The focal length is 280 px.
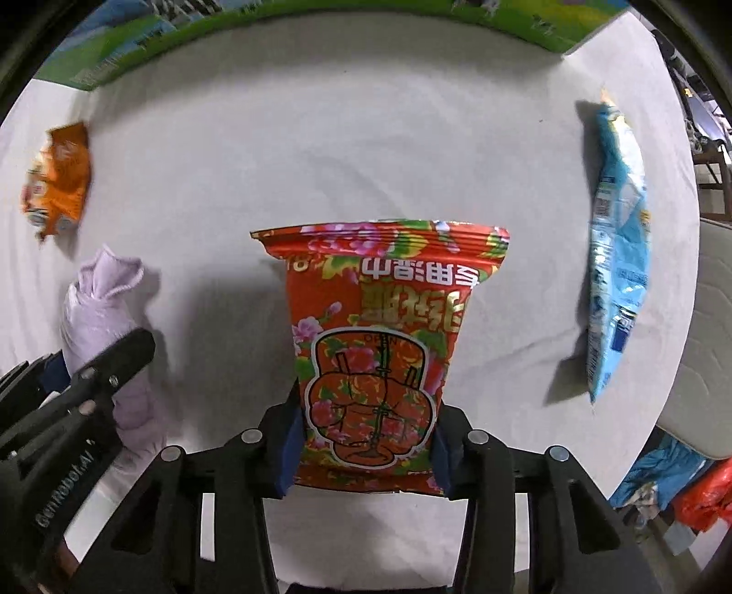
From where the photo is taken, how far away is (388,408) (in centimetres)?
8.5

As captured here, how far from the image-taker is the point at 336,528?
0.14 metres

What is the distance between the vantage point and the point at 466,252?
0.242 ft

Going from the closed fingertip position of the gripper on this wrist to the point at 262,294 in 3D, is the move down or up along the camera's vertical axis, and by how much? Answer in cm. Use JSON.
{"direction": "up", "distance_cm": 4.3}

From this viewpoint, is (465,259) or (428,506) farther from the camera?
(428,506)

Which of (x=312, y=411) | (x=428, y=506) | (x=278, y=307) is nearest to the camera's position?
(x=312, y=411)

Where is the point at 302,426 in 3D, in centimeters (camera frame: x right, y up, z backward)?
(-2.1, -4.0, -9.1)

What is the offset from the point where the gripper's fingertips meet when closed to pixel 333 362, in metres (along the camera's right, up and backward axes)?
(-0.010, 0.021, 0.046)

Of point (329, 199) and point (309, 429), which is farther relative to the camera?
point (329, 199)

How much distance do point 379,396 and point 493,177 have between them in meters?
0.12

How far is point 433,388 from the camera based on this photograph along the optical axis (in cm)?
8.3

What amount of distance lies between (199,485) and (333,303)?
67 mm

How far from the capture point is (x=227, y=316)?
116 millimetres

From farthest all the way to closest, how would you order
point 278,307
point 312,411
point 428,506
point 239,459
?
point 428,506
point 278,307
point 312,411
point 239,459

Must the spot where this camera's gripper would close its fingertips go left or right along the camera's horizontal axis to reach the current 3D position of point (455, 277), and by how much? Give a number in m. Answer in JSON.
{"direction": "right", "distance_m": 0.024}

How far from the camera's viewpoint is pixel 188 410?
12.6 cm

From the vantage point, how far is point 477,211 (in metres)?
0.12

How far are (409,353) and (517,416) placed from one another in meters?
0.10

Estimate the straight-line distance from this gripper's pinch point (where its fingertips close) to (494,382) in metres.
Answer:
0.07

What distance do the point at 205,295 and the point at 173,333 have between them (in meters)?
0.03

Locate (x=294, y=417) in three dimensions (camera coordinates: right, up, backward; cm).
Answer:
(-2.3, -3.5, -8.6)

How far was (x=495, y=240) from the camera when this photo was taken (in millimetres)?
73

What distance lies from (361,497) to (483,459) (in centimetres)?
9.8

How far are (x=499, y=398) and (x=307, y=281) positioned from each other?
4.56 inches

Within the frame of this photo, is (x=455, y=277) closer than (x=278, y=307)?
Yes

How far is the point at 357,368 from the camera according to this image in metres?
0.08

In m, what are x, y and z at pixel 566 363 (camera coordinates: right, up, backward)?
(0.115, -0.030, -0.129)
